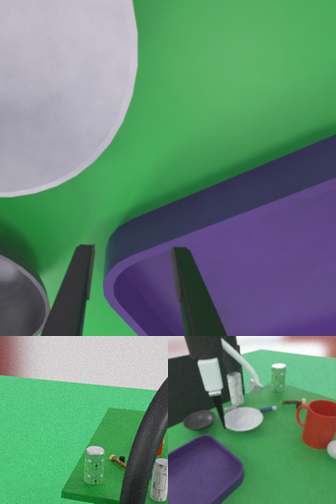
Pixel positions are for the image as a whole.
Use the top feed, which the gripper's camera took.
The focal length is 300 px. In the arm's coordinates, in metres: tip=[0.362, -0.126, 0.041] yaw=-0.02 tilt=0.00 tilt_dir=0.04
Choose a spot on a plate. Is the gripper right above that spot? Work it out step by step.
Plate: pixel (12, 90)
Where the gripper would land: (131, 165)
Offset right in the picture ≈ -0.059 m
Offset up in the picture ≈ 0.044 m
Picture right, in the arm's axes = (cos(yaw), sin(yaw)) = (cos(-0.02), sin(-0.02)) = (1.000, -0.020)
Picture up, in the arm's axes = (-sin(yaw), cos(yaw)) = (0.020, 1.000)
Move = offset right × picture right + offset up × picture up = -0.059 × (1.000, -0.020) + 0.044 × (0.020, 1.000) = (-0.058, 0.045) m
New position = tip + move = (0.362, -0.126) + (-0.058, 0.045) = (0.304, -0.081) m
Distance to move = √((-0.058)² + 0.045²) = 0.073 m
Lined up (within 0.02 m)? 0.073 ≥ 0.02, so no
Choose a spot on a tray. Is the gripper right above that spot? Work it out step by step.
Tray: pixel (251, 259)
Where the gripper would land: (131, 165)
Offset right in the picture ≈ 0.085 m
Offset up in the picture ≈ -0.071 m
Picture right, in the arm's axes = (cos(yaw), sin(yaw)) = (cos(-0.02), sin(-0.02)) = (1.000, -0.020)
Picture up, in the arm's axes = (-sin(yaw), cos(yaw)) = (0.020, 1.000)
Move = offset right × picture right + offset up × picture up = 0.085 × (1.000, -0.020) + (-0.071) × (0.020, 1.000) = (0.084, -0.073) m
New position = tip + move = (0.362, -0.126) + (0.084, -0.073) = (0.446, -0.199) m
Distance to move = √(0.084² + (-0.073)²) = 0.111 m
Lined up (within 0.02 m)? 0.111 ≥ 0.02, so no
